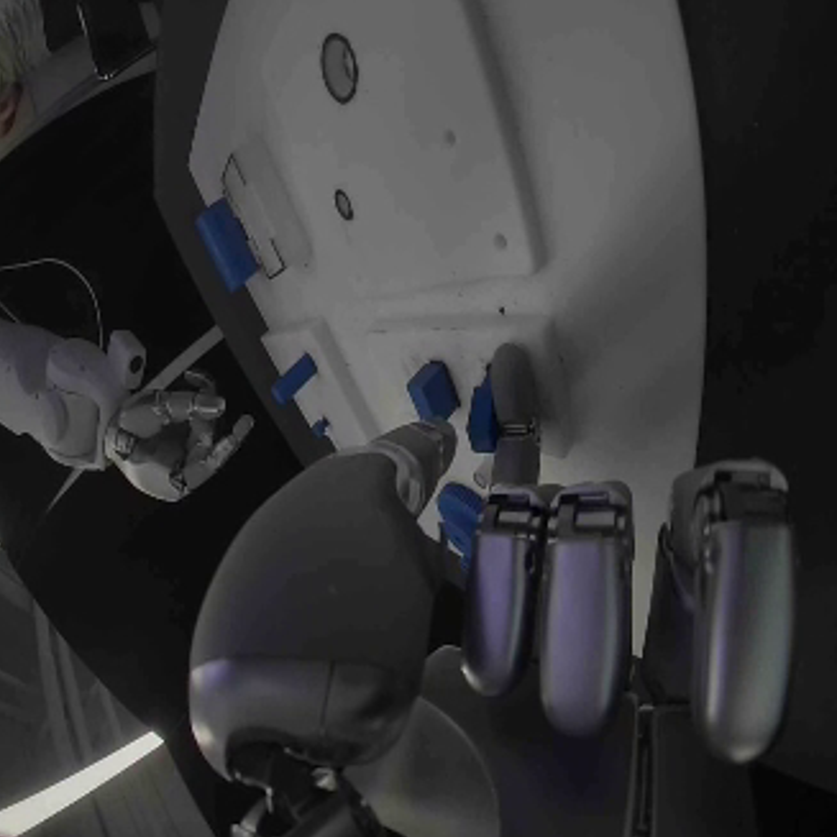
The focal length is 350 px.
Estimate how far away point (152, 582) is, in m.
0.944
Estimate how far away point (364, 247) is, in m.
0.148
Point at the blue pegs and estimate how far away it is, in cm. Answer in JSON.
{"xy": [441, 390], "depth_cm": 16.3}
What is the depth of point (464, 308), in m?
0.143
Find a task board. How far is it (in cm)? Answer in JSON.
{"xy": [477, 121], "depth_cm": 8.2}
